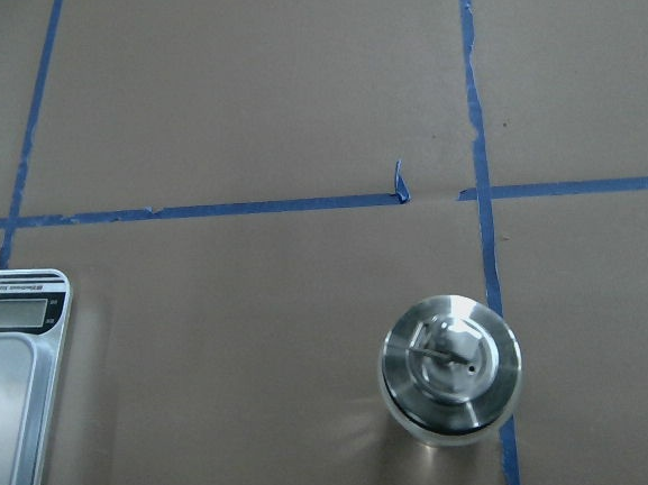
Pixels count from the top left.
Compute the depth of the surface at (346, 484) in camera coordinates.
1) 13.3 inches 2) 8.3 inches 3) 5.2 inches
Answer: 1
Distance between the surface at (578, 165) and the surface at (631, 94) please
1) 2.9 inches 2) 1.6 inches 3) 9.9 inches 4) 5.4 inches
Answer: 1
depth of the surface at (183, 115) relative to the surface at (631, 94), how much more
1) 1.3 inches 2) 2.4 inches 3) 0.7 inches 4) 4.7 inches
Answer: 2
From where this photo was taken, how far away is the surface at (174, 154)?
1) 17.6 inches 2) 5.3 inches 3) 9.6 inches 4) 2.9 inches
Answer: 1
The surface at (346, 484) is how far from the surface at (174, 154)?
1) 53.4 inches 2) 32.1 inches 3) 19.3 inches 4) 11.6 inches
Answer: 4
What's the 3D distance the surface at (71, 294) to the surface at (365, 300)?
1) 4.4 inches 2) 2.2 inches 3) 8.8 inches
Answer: 3
